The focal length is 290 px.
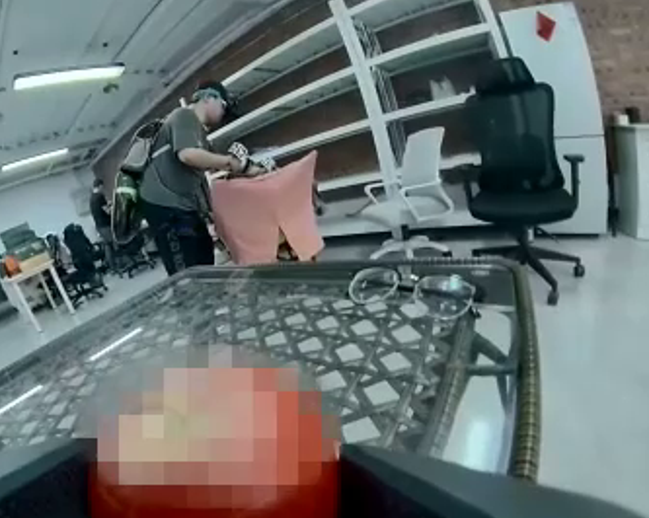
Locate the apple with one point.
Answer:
(217, 481)

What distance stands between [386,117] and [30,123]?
4029mm

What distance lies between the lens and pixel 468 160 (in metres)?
1.996

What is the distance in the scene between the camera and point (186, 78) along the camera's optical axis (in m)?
3.074

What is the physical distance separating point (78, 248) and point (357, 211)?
141.12 inches

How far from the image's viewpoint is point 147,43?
2.337 meters

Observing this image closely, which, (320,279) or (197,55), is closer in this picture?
(320,279)

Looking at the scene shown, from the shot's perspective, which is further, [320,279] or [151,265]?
[151,265]

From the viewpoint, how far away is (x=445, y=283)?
0.269 meters

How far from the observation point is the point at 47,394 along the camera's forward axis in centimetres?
21.7

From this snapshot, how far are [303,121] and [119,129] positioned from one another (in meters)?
3.192

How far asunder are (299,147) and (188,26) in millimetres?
1813

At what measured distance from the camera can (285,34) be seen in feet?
8.211

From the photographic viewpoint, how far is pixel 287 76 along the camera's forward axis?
265.4cm

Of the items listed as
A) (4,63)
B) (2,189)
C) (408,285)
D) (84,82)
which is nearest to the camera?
(408,285)

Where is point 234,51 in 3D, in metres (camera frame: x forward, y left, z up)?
(2.739, 0.789, 2.249)

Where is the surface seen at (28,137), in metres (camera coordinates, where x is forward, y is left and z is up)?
(2.509, 3.792, 1.870)

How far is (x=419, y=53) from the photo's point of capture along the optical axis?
6.164 ft
